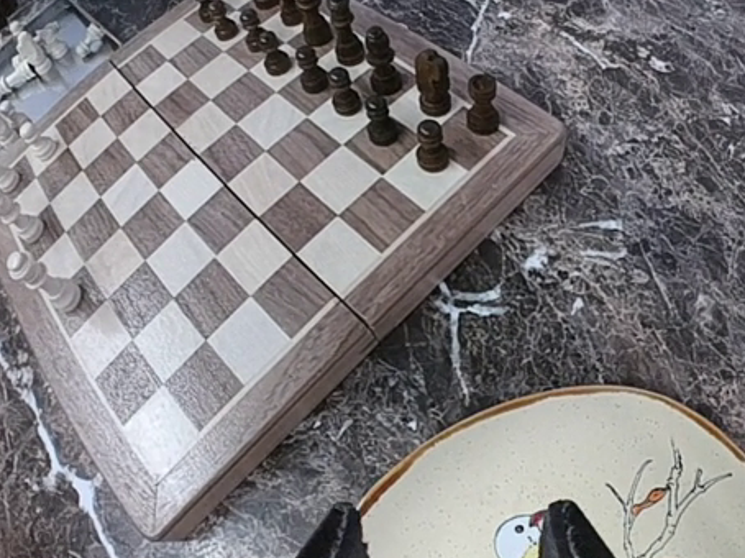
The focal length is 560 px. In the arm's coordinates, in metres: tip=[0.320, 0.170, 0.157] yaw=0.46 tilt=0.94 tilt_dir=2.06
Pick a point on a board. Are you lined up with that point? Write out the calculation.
Board: pixel (245, 245)
Where the gripper would land if lowered vertically: (465, 522)
Gap right in the image ~ -0.106 m
Gap up in the image ~ 0.123 m
Image right, in the arm's axes = (cos(yaw), sin(yaw)) = (cos(0.46), sin(0.46)) = (0.896, 0.444)
Image up, in the arm's axes = (-sin(yaw), cos(yaw)) = (-0.444, 0.896)
Move = gap right * image right + gap up * image up = -0.106 * (0.896, 0.444) + 0.123 * (-0.444, 0.896) = (-0.150, 0.063) m
Target = tip + move = (0.320, 0.170) + (-0.150, 0.063) = (0.170, 0.233) m
Distance to move = sqrt((-0.150)**2 + 0.063**2) = 0.163 m
Lined up (within 0.02 m)? 0.163 >= 0.02, so no
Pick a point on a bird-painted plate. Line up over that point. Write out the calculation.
Bird-painted plate: pixel (698, 527)
Where the gripper would land if lowered vertically: (465, 522)
Gap right in the image ~ 0.099 m
Gap up in the image ~ -0.010 m
Image right, in the arm's axes = (cos(yaw), sin(yaw)) = (cos(0.46), sin(0.46)) = (0.896, 0.444)
Image up, in the arm's axes = (-sin(yaw), cos(yaw)) = (-0.444, 0.896)
Move = gap right * image right + gap up * image up = 0.099 * (0.896, 0.444) + (-0.010) * (-0.444, 0.896) = (0.093, 0.035) m
Target = tip + move = (0.320, 0.170) + (0.093, 0.035) = (0.413, 0.205) m
Distance to move = sqrt(0.093**2 + 0.035**2) = 0.099 m
Lined up to begin with (within 0.02 m)? 0.099 >= 0.02, so no
